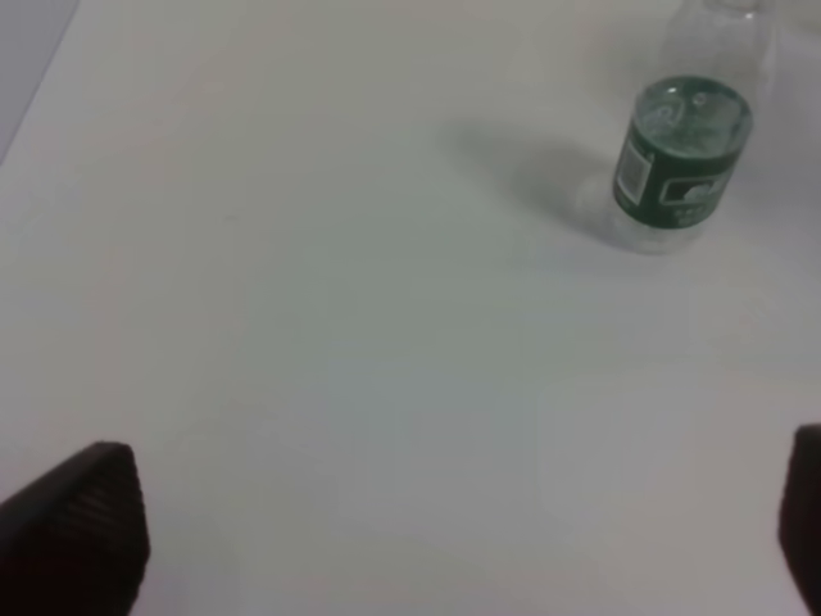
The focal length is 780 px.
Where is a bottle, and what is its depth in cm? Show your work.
Pixel: (694, 114)
Edge pixels: (638, 96), (745, 143)
Span in pixels = √((745 - 638)² + (143 - 96)²) = 117 px
Physical span ≈ 5.1 cm
Depth = focal length × physical span / span in pixels = 780 × 5.1 / 117 = 34.0 cm
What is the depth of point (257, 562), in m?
0.316
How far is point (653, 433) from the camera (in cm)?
35.2
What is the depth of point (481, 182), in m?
0.459
